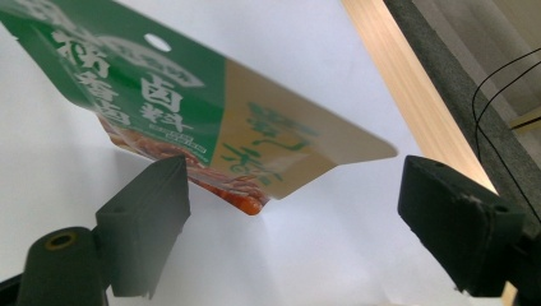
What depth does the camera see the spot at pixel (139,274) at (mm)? Close to 67 mm.
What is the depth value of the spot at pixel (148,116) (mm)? Depth: 161 mm.
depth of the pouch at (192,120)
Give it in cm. I'd estimate 14.5 cm.
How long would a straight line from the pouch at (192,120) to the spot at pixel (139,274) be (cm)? About 9.2 cm, straight-line.
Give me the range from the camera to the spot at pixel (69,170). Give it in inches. It's 10.4 in away.
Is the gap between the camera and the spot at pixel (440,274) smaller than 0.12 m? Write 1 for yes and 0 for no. 0
